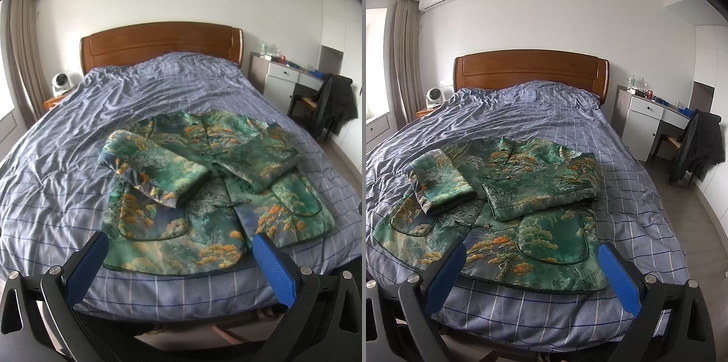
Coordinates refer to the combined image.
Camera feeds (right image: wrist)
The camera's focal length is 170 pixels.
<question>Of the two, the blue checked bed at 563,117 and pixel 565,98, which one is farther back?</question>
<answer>Pixel 565,98 is farther.</answer>
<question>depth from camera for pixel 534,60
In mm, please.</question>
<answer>Estimated at 1575 mm.</answer>
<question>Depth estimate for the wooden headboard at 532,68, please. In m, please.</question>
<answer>Roughly 1.620 m from the viewpoint.</answer>
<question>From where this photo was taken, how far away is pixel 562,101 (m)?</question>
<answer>About 1.421 m.</answer>
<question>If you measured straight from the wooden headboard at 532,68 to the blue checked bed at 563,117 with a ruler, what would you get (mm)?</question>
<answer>959 mm</answer>
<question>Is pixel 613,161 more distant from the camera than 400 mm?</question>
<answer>Yes.</answer>
